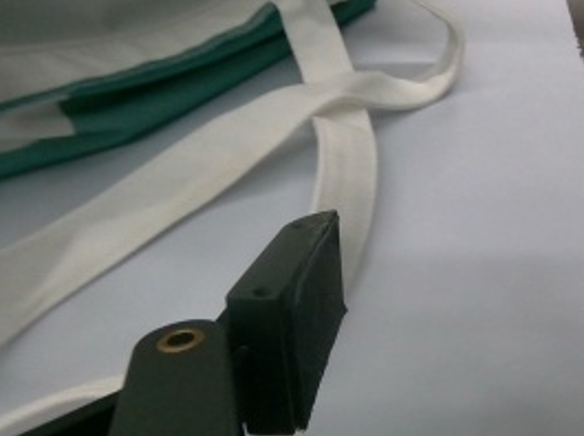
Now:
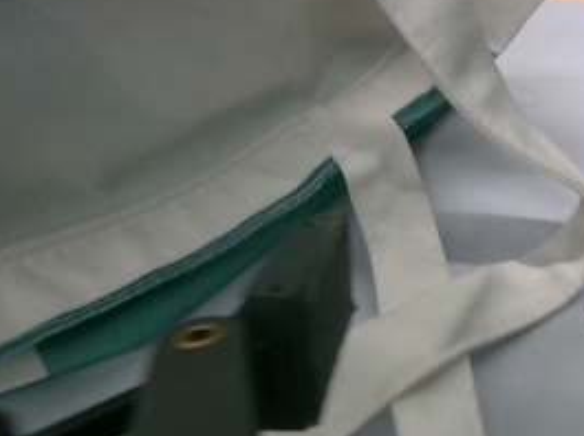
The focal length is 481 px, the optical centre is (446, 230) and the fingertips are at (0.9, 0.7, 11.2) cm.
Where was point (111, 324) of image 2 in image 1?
[124, 107]
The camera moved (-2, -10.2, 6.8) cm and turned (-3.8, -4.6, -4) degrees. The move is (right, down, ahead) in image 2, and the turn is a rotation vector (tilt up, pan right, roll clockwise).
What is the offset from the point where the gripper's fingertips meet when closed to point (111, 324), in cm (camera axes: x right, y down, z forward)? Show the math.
Match in image 1: (124, 107)
Lens distortion: small
With the camera's turn undone = (124, 107) rotated by (3.8, 4.6, 4) degrees = (181, 59)
Parallax in y = 59 - 324 = -265 px
Pixels from centre = 59 - 230 = -171 px
Depth = (focal length * move down - pixels from centre * move ahead) / parallax = (481 * (-10.2) - (-171) * 6.8) / (-265) = (-4906.2 - (-1162.8)) / (-265) = -3743.4 / (-265) = 14.1 cm
Right of the camera = (x - centre x) * depth / focal length = (111 - 446) * 14.1 / 481 = -9.8 cm
Down from the camera = (y - centre y) * depth / focal length = (324 - 230) * 14.1 / 481 = 2.8 cm
Offset = (right, down, depth) - fingertips = (-9.8, 2.8, 14.1) - (0.9, 0.7, 11.2) = (-10.7, 2.1, 2.9) cm
Between the fingers? no
